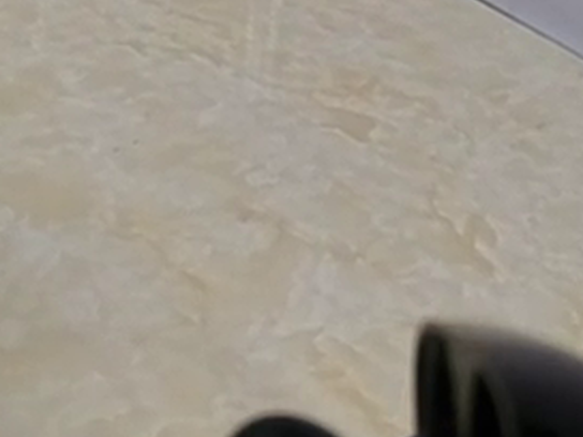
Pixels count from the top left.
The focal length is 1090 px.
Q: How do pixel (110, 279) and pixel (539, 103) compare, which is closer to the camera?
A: The closer one is pixel (110, 279).
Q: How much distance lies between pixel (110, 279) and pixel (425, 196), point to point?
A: Estimated: 0.171 m.
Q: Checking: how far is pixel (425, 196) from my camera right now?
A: 0.552 m.
